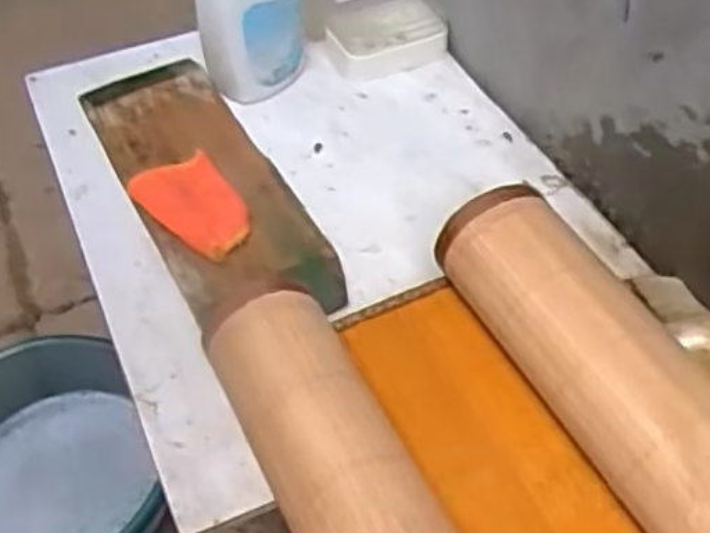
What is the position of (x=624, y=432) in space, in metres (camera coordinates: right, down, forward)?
(0.163, 0.100, 0.511)

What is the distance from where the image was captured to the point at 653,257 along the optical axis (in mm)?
737

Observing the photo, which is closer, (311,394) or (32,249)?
(311,394)

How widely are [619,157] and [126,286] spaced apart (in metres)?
0.447

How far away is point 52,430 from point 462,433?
686mm

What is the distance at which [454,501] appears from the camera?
558 mm

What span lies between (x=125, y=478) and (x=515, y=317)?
65.1cm

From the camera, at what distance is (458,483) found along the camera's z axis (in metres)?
0.563

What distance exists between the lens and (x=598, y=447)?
0.529 m

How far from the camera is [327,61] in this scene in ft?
3.082

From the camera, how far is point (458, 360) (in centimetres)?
60.9

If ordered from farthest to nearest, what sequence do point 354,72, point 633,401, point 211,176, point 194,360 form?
point 354,72
point 211,176
point 194,360
point 633,401

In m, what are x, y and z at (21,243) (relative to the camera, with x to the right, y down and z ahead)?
(-0.529, -0.036, 1.334)

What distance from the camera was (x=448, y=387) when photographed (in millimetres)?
598

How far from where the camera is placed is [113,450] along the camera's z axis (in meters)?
1.071

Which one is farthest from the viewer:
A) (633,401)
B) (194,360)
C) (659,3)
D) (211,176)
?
(211,176)

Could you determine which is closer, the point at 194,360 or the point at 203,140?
the point at 194,360

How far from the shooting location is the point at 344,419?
0.507 m

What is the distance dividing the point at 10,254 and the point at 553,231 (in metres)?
1.002

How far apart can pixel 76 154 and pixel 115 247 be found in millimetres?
144

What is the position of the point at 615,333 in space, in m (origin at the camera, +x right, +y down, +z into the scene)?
(0.167, 0.043, 0.542)

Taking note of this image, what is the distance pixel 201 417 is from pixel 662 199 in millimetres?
411
